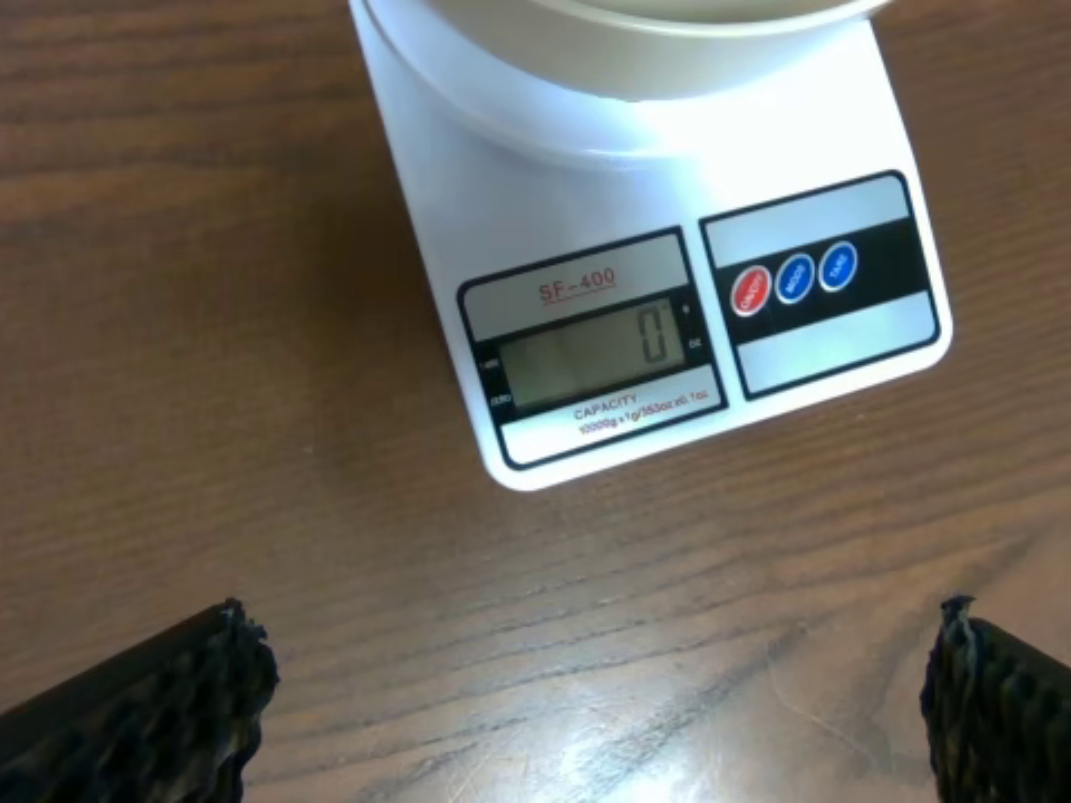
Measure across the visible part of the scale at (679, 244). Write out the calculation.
Real size ≈ 15.0 cm
Opposite edges: (422, 251), (898, 113)
Size in pixels = sqrt((898 - 422)^2 + (251 - 113)^2) = 496 px
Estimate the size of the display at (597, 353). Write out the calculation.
Real size ≈ 5.0 cm
Opposite edges: (509, 378), (676, 331)
Size in pixels = sqrt((676 - 509)^2 + (378 - 331)^2) = 173 px
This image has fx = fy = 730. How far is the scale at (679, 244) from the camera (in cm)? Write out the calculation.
Distance = focal length * real size / size in pixels = 730 * 15.0 / 496 = 22.1 cm
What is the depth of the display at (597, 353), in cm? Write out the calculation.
Distance = focal length * real size / size in pixels = 730 * 5.0 / 173 = 21.1 cm
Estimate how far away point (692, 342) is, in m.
0.21
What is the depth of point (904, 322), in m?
0.22
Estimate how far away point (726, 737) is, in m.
0.22
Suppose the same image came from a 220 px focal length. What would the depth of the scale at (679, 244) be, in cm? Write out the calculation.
Distance = focal length * real size / size in pixels = 220 * 15.0 / 496 = 6.7 cm
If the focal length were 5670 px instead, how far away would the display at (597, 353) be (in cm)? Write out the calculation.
Distance = focal length * real size / size in pixels = 5670 * 5.0 / 173 = 163.9 cm
